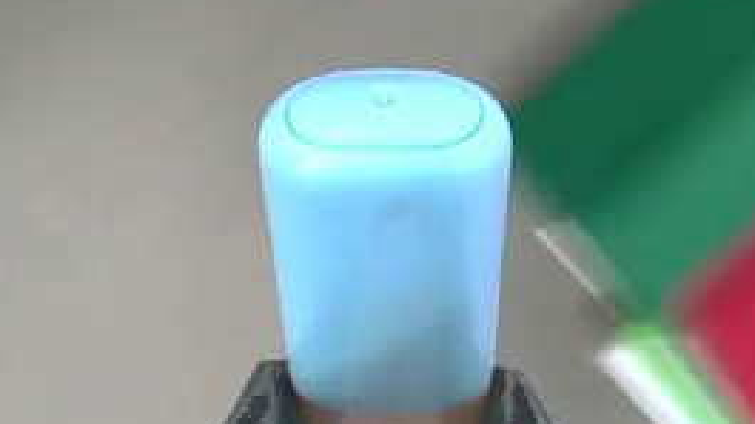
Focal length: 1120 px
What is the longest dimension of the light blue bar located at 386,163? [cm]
roughly 3.7 cm
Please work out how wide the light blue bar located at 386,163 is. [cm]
roughly 2.3 cm
